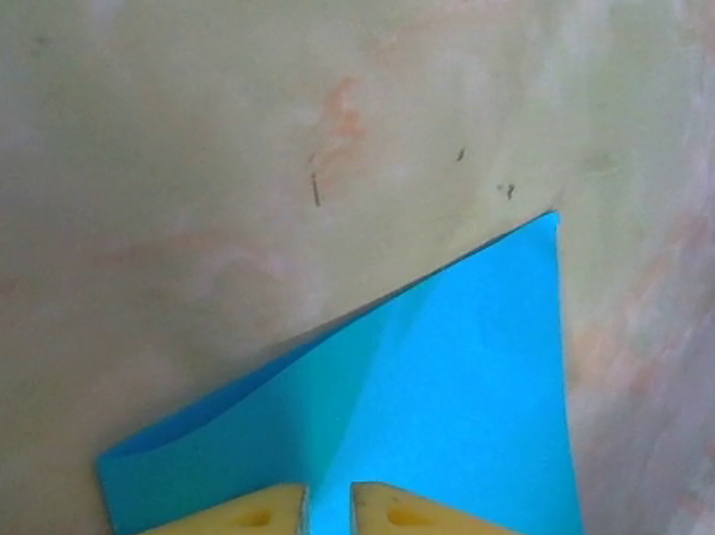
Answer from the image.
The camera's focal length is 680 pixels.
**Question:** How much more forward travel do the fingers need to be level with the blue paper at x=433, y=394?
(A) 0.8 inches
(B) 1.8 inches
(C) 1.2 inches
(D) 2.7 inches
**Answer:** A

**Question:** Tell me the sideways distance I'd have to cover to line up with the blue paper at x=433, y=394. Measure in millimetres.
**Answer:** Right by 17 millimetres

